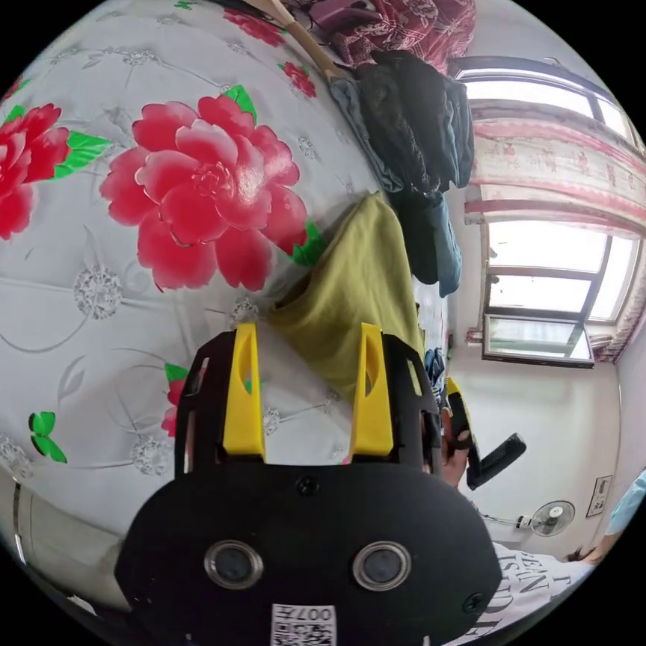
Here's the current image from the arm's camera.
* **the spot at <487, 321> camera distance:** 253.2cm
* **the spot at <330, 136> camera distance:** 33.1cm
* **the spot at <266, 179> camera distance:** 22.4cm
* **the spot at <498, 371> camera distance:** 234.8cm
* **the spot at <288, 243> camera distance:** 26.3cm
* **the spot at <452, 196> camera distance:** 162.5cm
